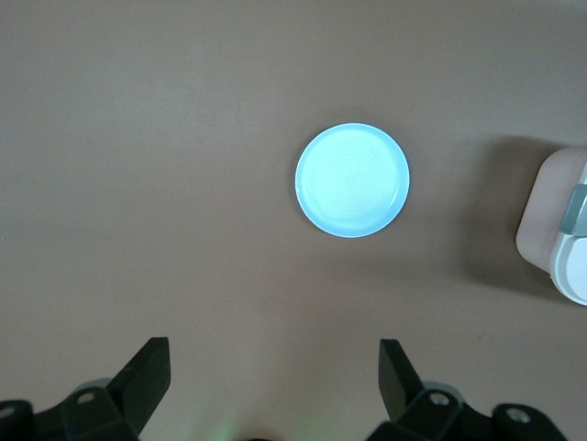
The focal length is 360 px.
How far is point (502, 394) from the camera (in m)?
0.66
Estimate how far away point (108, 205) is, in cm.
61.4
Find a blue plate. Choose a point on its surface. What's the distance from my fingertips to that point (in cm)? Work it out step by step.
Where the fingertips would meet: at (274, 359), depth: about 16.4 cm
Blue plate: at (353, 172), depth: about 58.9 cm
Forward = object depth - fingertip depth = 58.9 - 16.4 = 42.5 cm
Right of the fingertips: about 10.5 cm
Down from the fingertips: about -14.9 cm
Distance = sqrt(forward^2 + right^2 + down^2) = sqrt(42.5^2 + 10.5^2 + (-14.9)^2) = 46.2 cm
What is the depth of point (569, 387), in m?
0.66
